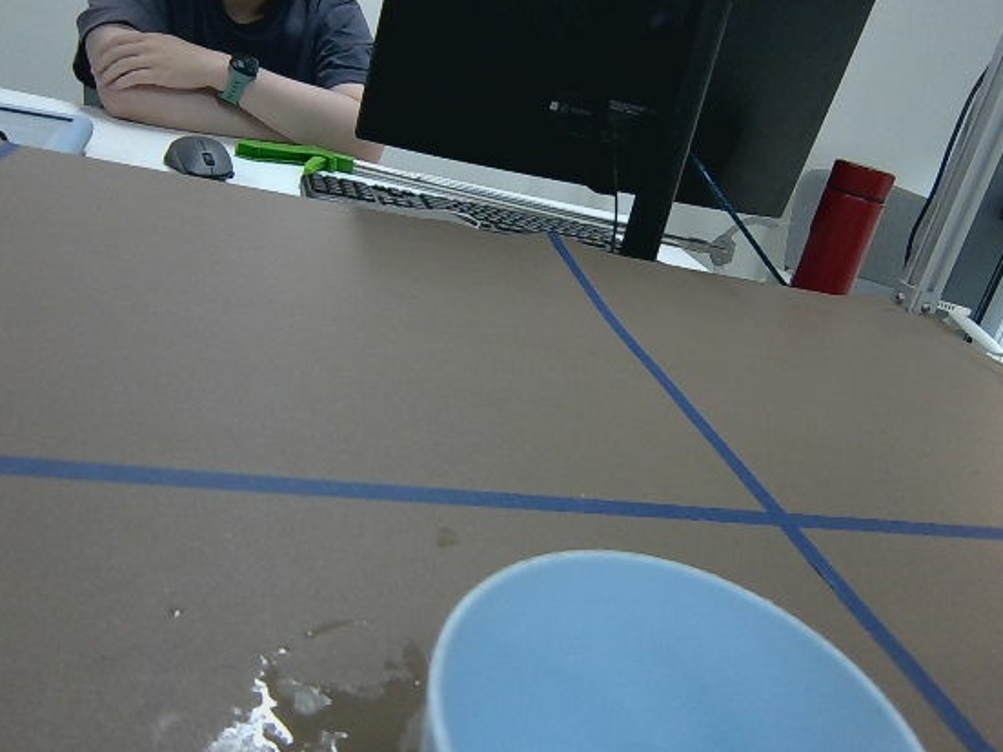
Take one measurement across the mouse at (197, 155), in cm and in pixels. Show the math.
True size ~ 6.9 cm
Edge pixels: (169, 151), (230, 161)
Size in the image = sqrt((230 - 169)**2 + (161 - 151)**2) = 62 px
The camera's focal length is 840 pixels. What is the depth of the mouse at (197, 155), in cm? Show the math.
Depth = focal length * true size / size in the image = 840 * 6.9 / 62 = 93.5 cm
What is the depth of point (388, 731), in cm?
21.0
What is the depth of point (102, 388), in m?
0.323
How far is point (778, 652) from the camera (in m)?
0.146
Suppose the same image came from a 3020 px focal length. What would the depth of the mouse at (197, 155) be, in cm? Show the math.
Depth = focal length * true size / size in the image = 3020 * 6.9 / 62 = 336.1 cm
